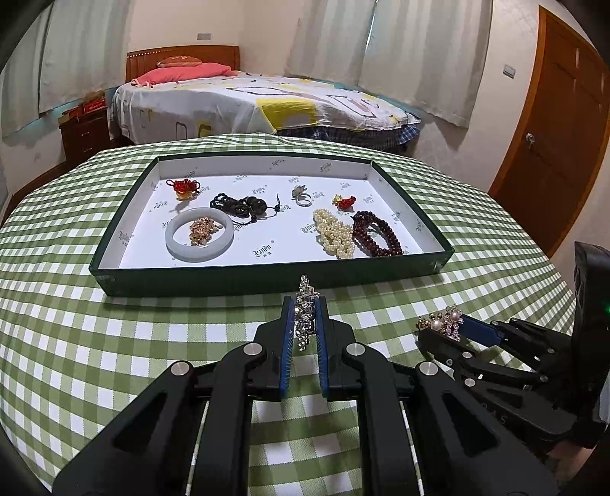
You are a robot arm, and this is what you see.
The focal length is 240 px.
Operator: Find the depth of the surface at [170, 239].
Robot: around 19.4 cm
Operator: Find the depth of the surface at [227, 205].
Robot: around 24.4 cm
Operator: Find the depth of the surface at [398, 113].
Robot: around 125.7 cm
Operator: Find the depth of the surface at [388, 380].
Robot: around 6.0 cm
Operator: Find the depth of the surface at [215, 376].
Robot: around 6.2 cm
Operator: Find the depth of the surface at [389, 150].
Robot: around 132.5 cm
